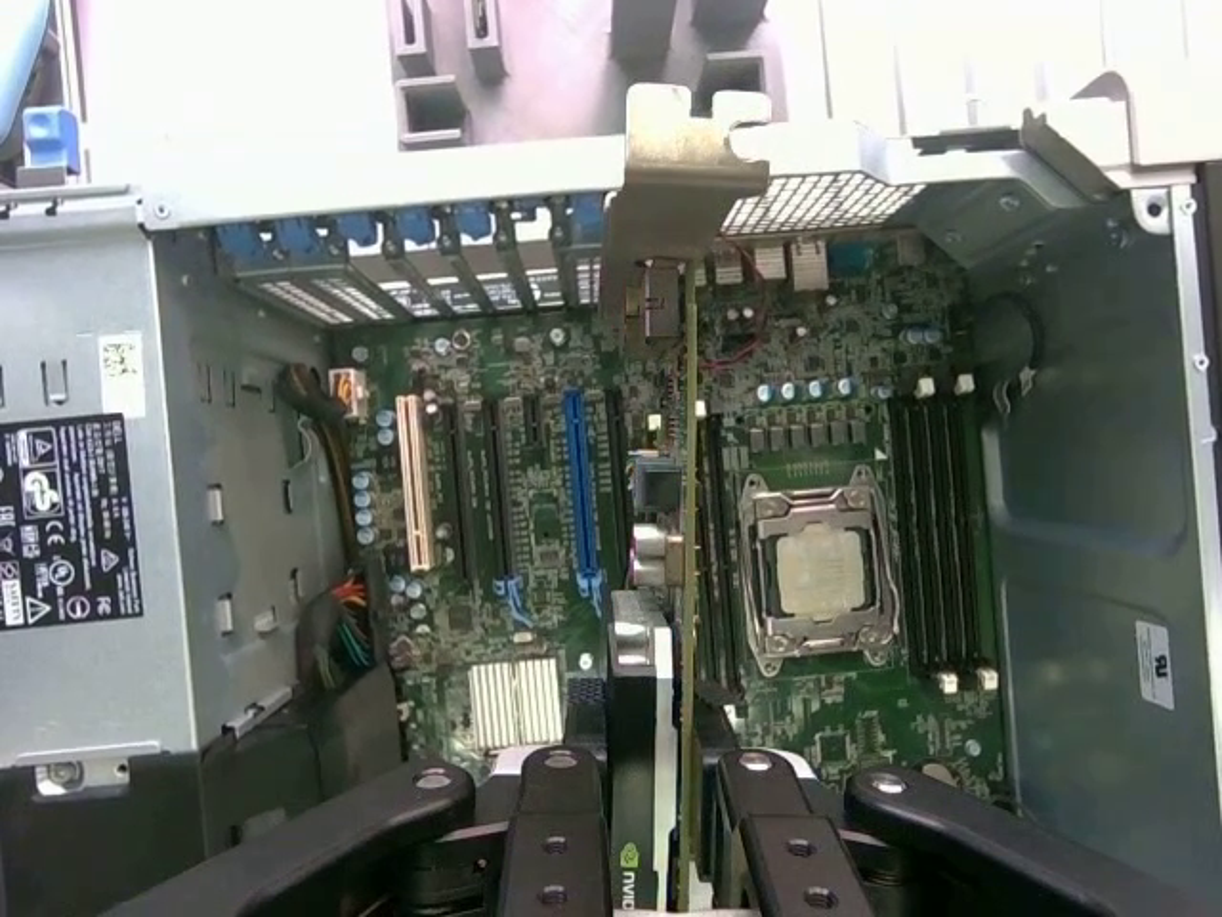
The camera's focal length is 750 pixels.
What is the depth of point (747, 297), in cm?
38.0
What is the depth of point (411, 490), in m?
0.371
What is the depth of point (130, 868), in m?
0.229
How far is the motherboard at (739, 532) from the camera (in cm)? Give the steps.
True size ≈ 30.6 cm
Opposite edges: (385, 561), (983, 513)
Size in pixels = √((983 − 385)² + (561 − 513)²) = 600 px
Depth = focal length × true size ÷ size in pixels = 750 × 30.6 ÷ 600 = 38.2 cm
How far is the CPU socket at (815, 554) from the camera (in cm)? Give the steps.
True size ≈ 8.1 cm
Opposite edges: (809, 491), (826, 651)
Size in pixels = √((826 − 809)² + (651 − 491)²) = 161 px
Depth = focal length × true size ÷ size in pixels = 750 × 8.1 ÷ 161 = 37.7 cm
